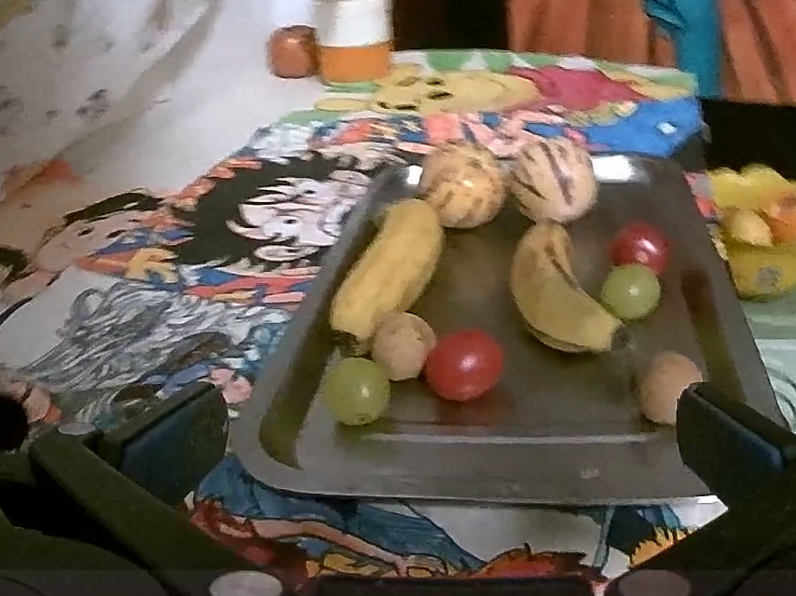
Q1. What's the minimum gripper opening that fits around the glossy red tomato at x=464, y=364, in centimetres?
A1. 2.9 cm.

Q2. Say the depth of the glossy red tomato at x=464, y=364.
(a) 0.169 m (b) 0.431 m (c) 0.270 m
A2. (c) 0.270 m

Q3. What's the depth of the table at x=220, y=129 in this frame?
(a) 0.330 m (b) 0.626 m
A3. (b) 0.626 m

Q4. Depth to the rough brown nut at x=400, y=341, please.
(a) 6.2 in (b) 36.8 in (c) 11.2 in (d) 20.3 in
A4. (c) 11.2 in

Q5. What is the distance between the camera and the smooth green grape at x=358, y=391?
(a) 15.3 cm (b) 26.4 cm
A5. (b) 26.4 cm

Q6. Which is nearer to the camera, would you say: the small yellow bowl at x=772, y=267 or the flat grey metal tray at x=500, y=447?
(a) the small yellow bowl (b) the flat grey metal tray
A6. (b) the flat grey metal tray

